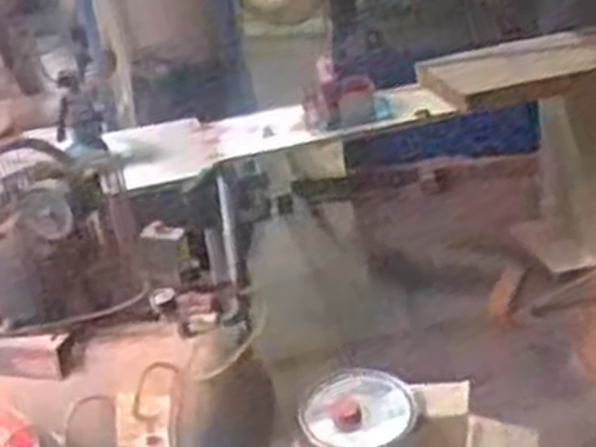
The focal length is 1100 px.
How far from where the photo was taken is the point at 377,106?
290.5 centimetres

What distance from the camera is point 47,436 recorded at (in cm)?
209.7

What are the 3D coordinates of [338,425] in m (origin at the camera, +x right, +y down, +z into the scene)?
(0.056, 0.278, 1.523)

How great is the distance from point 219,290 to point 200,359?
133mm

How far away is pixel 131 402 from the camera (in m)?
2.050

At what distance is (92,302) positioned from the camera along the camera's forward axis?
208.2 centimetres

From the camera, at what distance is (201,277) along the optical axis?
6.752 ft

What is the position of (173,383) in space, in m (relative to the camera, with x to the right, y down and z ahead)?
(-0.227, 0.293, 2.046)

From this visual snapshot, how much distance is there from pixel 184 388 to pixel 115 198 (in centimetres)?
38.2

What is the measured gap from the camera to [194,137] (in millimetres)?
2809

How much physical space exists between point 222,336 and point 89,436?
0.306 metres

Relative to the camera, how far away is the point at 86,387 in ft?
6.838

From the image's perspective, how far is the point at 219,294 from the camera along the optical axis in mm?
2084

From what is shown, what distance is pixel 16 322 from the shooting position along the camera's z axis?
6.985ft

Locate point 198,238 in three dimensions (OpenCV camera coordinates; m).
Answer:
(-0.184, 0.027, 2.072)
